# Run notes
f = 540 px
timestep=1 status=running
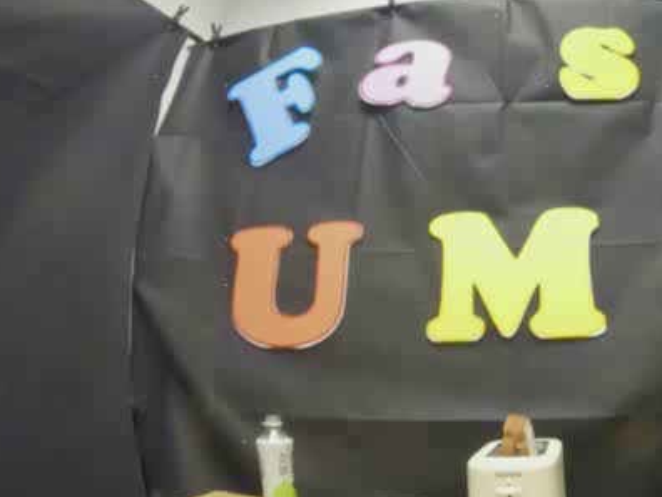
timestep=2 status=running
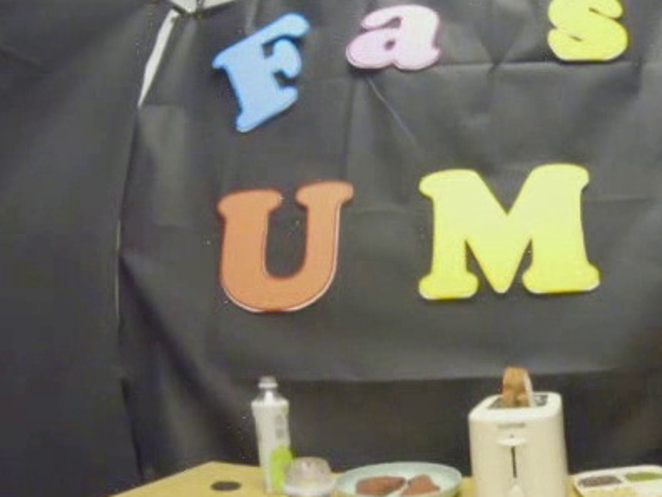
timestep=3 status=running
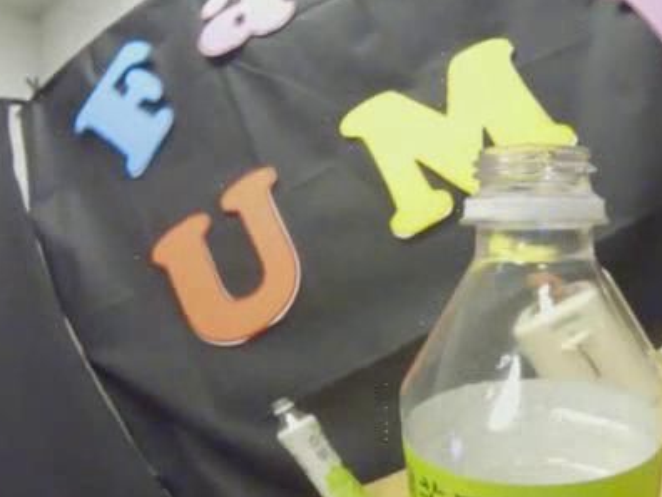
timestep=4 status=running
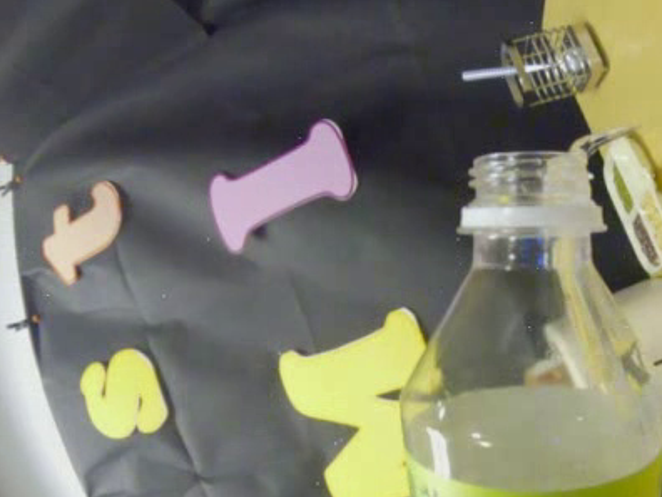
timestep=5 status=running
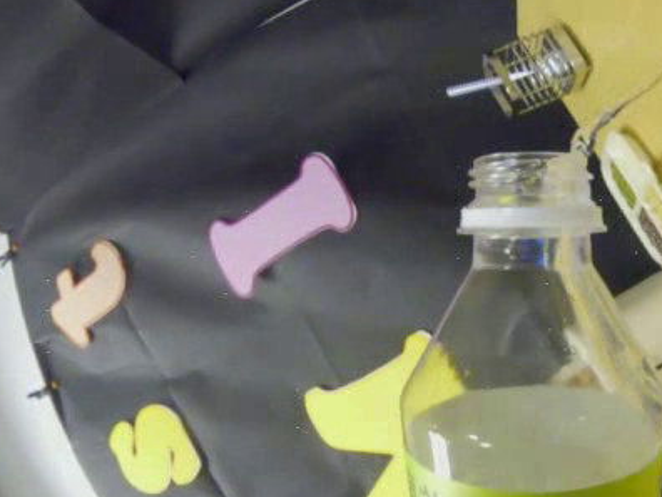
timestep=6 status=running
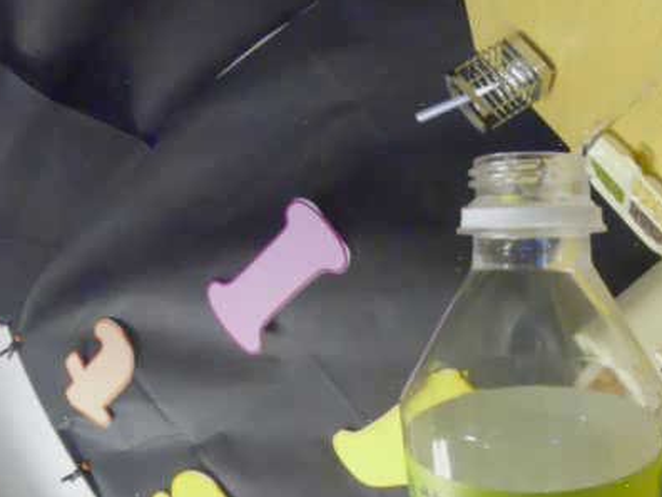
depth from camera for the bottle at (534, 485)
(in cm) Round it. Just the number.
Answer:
8
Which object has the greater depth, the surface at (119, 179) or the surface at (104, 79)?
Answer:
surface at (119, 179)
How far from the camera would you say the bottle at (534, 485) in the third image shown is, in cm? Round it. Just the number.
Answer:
9
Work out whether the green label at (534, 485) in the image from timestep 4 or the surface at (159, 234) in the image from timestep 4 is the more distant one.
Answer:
surface at (159, 234) in the image from timestep 4
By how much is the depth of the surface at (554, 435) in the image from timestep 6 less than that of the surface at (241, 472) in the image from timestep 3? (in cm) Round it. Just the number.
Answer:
89
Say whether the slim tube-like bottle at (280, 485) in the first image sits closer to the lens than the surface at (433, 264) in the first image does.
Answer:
Yes
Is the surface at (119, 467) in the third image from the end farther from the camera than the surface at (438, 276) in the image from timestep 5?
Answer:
Yes
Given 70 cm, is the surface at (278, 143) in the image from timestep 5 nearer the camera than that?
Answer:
No
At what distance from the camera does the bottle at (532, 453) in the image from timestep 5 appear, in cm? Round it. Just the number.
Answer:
9
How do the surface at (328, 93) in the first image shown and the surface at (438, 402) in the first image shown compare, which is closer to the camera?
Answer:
surface at (438, 402) in the first image shown
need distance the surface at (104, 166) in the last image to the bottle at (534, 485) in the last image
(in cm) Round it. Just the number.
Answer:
115
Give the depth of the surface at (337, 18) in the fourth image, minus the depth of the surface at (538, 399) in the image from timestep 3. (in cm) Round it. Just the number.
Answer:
82
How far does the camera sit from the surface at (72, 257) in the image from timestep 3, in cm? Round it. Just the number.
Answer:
110
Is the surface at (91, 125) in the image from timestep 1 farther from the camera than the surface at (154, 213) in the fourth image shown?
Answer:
Yes
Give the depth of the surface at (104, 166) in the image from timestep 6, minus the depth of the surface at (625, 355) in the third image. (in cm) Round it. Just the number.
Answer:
97
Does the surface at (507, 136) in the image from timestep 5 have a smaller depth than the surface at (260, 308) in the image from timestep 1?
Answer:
Yes
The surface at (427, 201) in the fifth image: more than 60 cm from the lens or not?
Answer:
Yes
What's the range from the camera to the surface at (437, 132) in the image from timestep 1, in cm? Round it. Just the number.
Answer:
115
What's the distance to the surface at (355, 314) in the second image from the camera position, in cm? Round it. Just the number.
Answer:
105
